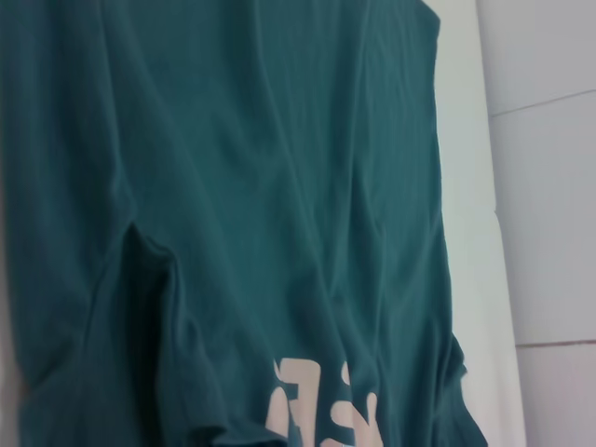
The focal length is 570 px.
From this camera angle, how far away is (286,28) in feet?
1.111

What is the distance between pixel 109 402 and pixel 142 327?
28mm

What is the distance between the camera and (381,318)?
0.377m

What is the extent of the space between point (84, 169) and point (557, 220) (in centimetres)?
79.7

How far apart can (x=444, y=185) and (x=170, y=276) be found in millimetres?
457

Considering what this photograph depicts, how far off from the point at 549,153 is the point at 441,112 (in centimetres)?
31.1

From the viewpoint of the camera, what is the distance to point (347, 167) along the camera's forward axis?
1.204 feet

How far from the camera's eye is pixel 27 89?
0.174 m

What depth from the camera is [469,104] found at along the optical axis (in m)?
0.801

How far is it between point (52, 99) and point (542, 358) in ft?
2.590

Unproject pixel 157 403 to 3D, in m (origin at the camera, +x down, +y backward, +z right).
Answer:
(0.060, -0.193, -0.045)

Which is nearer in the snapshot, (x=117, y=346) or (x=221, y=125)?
(x=117, y=346)

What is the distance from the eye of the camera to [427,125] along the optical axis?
1.869ft

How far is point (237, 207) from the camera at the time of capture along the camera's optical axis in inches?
10.17

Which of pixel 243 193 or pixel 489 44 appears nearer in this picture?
pixel 243 193

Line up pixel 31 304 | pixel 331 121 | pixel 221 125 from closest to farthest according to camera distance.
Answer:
pixel 31 304 < pixel 221 125 < pixel 331 121

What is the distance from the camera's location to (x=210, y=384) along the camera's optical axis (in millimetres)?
211

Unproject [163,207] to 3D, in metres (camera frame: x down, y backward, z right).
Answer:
(-0.008, -0.212, -0.048)

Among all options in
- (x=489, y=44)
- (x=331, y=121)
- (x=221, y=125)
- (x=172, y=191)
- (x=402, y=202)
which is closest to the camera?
(x=172, y=191)

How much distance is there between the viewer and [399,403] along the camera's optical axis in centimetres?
38.3

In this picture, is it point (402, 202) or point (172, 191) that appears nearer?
point (172, 191)

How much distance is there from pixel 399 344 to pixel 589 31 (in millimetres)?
715

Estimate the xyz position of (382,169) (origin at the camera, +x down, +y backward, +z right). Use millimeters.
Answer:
(-46, -442, 70)
